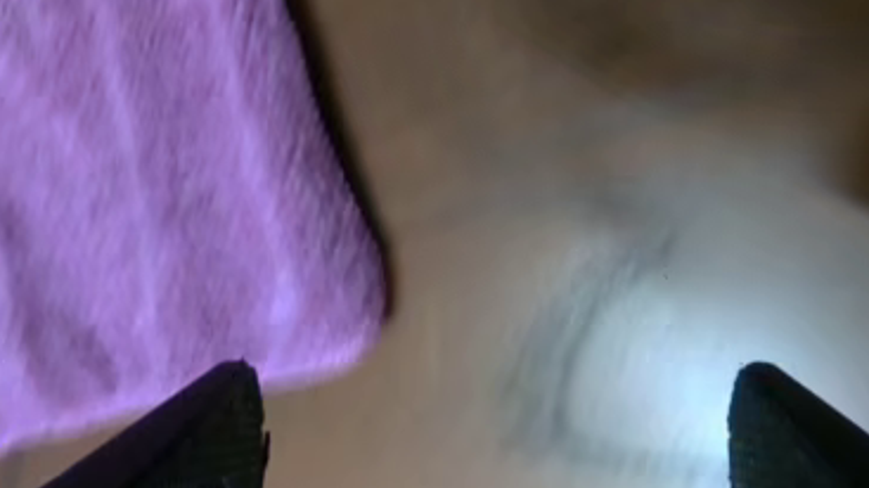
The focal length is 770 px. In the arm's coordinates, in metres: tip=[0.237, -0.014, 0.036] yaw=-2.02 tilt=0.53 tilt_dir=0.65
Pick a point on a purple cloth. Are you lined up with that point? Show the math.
Purple cloth: pixel (65, 216)
Where the gripper would land: (617, 285)
Error right in the picture ~ -0.157 m
Error up in the picture ~ -0.010 m, after correcting for the viewing angle (in raw pixels, the point is above the landing spot)
Picture right, in the arm's axes = (cos(yaw), sin(yaw)) = (cos(-2.02), sin(-2.02)) = (-0.434, -0.901)
Picture up, in the arm's axes = (-sin(yaw), cos(yaw)) = (0.901, -0.434)
Move = error right * picture right + error up * picture up = -0.157 * (-0.434, -0.901) + (-0.010) * (0.901, -0.434) = (0.059, 0.146) m
New position = tip + move = (0.237, -0.014) + (0.059, 0.146) = (0.296, 0.132) m
Length of the move = sqrt(0.059**2 + 0.146**2) = 0.157 m
Lined up (within 0.02 m)? 0.157 >= 0.02, so no
